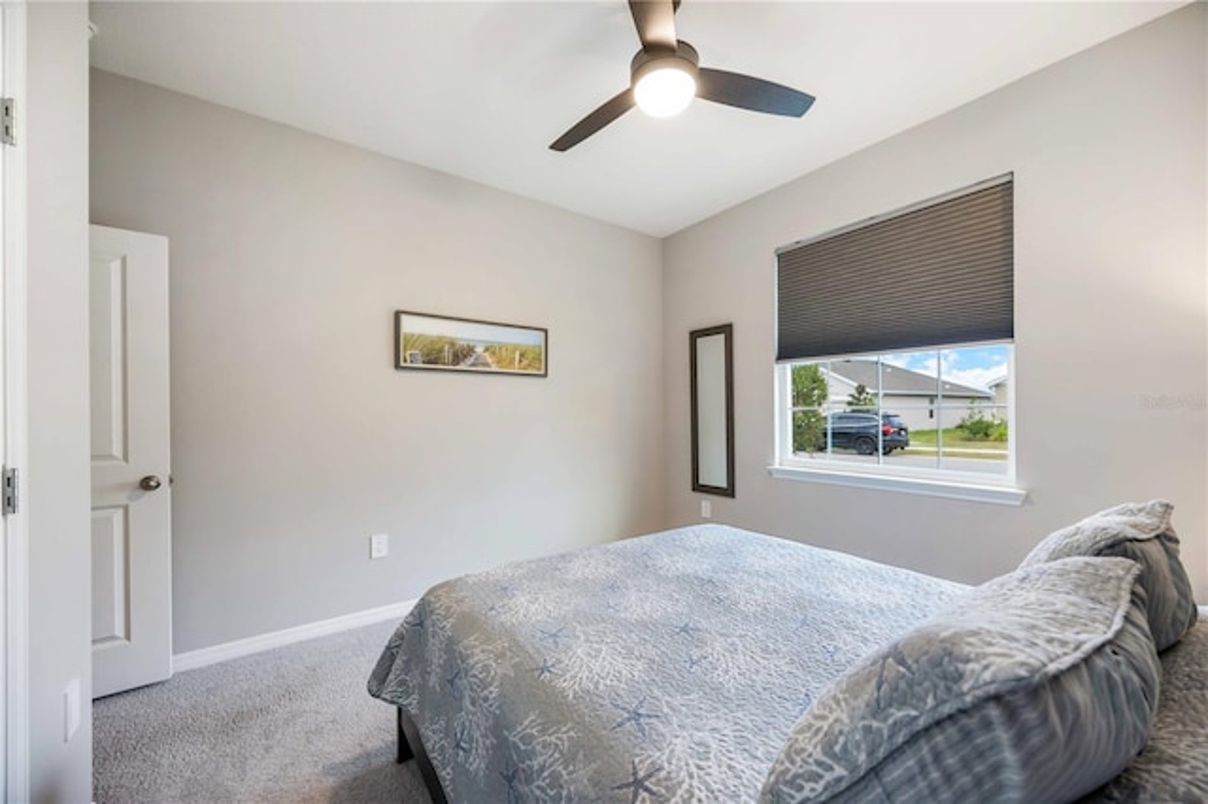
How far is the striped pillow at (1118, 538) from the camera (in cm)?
96.0
